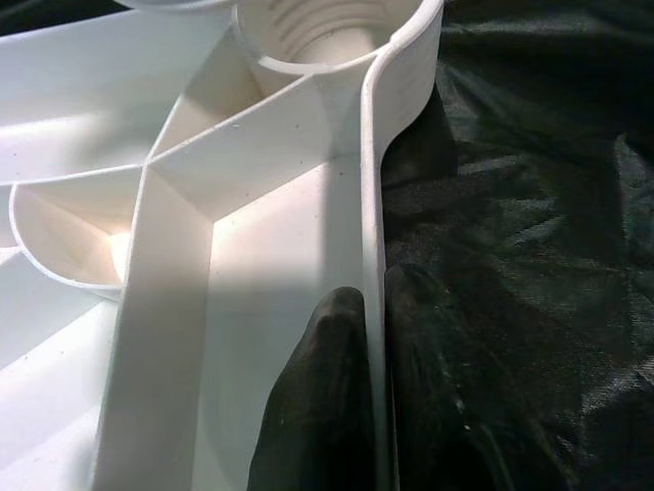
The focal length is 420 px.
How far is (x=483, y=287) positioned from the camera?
0.391ft

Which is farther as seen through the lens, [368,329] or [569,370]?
[569,370]

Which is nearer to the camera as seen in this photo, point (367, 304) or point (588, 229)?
point (367, 304)

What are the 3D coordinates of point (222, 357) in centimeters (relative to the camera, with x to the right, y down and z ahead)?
(-3.6, 3.6, 13.4)

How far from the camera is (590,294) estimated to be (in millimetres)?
112

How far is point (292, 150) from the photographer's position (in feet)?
0.453

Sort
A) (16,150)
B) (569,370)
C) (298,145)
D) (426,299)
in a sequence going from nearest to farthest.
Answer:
(426,299)
(569,370)
(298,145)
(16,150)

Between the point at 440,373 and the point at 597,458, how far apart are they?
0.211 feet

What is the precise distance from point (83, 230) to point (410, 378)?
152 millimetres

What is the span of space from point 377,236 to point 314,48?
110mm

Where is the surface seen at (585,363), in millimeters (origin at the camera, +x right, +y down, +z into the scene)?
(64, 30, 105)

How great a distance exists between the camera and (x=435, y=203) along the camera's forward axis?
139mm

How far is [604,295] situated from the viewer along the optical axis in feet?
0.364

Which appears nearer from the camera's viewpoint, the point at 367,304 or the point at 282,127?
the point at 367,304

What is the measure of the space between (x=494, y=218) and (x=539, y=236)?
14 millimetres

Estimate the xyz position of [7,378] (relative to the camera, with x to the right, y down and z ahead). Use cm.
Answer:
(-12.5, 5.1, 15.9)

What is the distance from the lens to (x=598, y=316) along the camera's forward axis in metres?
0.109

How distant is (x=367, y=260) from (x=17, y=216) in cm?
15.3

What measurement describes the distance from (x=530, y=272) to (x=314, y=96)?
81 mm

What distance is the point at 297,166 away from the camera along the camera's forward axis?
14.5 centimetres

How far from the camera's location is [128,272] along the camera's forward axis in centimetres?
13.2

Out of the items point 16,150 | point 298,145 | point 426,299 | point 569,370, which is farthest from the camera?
point 16,150

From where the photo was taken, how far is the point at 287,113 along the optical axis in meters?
0.125
